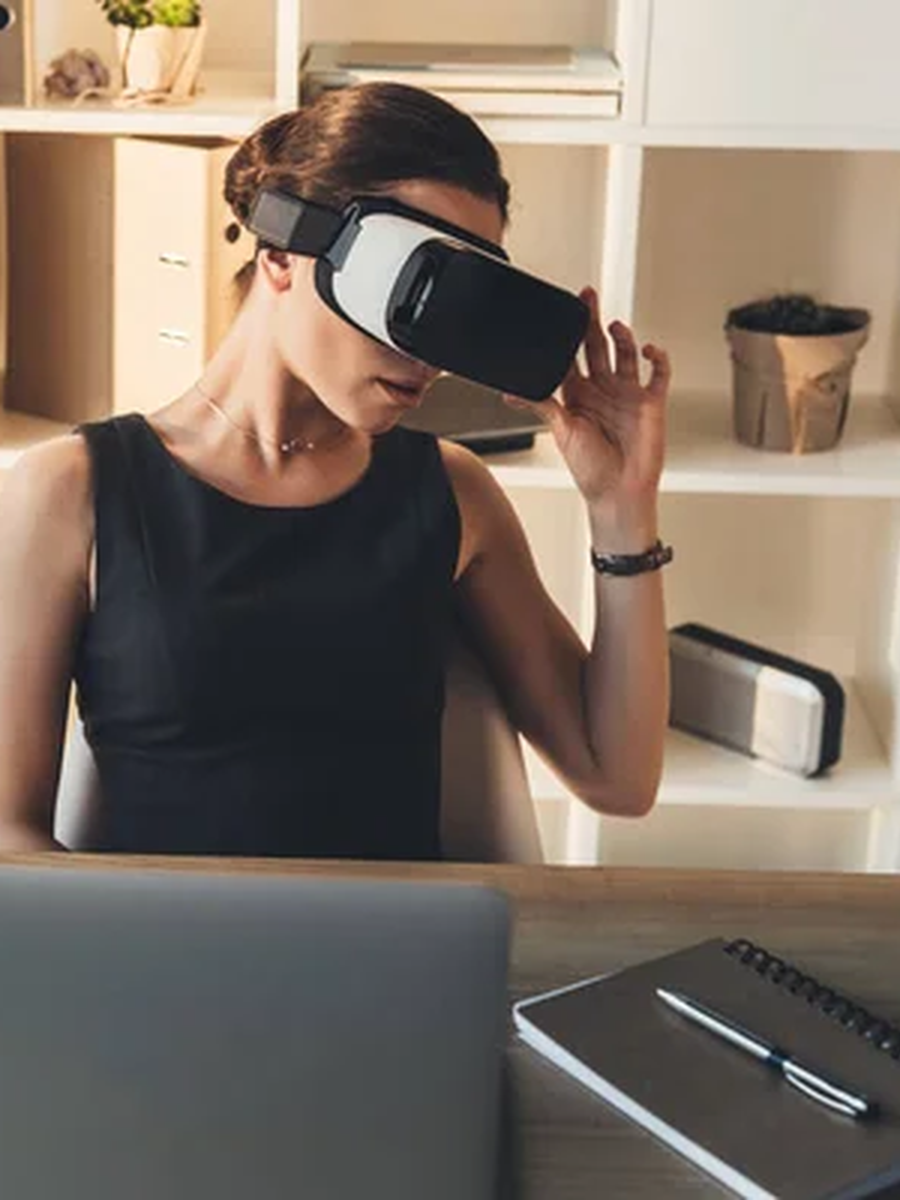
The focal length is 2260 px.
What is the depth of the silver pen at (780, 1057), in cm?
121.3
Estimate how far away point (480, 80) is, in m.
2.352
